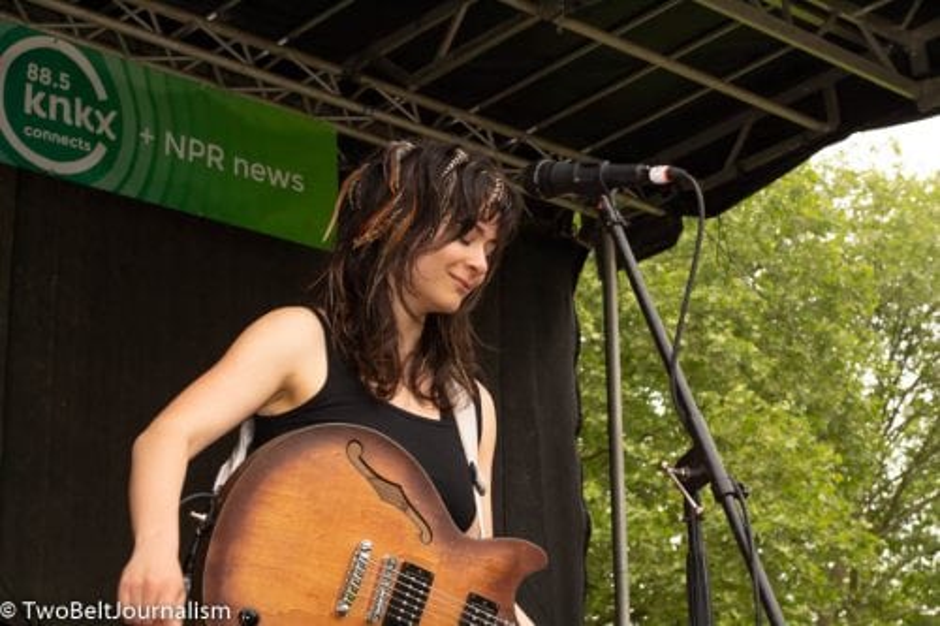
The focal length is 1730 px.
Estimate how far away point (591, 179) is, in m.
3.980
